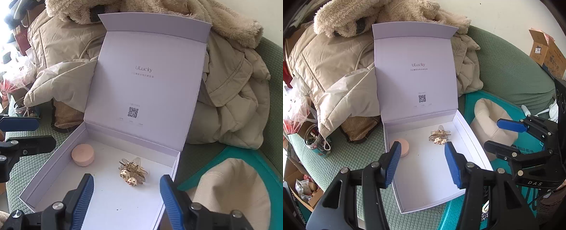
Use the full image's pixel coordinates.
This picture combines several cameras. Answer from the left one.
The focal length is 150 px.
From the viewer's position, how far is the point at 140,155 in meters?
0.316

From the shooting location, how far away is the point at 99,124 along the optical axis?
313 millimetres

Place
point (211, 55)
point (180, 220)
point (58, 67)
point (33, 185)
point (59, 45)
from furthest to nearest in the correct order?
point (211, 55) > point (59, 45) > point (58, 67) > point (33, 185) > point (180, 220)

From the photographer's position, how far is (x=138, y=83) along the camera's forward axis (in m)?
0.291

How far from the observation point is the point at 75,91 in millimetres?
292

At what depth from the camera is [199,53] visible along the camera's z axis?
0.263 metres

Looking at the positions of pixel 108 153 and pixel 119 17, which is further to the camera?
pixel 108 153

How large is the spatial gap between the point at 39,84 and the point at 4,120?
18.1 centimetres

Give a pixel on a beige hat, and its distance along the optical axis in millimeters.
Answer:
(235, 199), 219 millimeters

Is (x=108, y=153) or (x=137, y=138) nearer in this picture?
(x=137, y=138)

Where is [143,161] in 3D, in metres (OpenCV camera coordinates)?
(0.005, 0.102, 0.309)

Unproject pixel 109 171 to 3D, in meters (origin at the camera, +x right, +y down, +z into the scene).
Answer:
(-0.066, 0.116, 0.284)

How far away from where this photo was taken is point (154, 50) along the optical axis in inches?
11.20

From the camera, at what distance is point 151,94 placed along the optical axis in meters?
0.284

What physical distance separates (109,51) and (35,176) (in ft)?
0.989

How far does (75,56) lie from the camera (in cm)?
32.2

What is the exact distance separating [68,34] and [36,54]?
5.79 inches

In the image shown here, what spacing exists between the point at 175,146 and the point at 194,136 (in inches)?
3.99
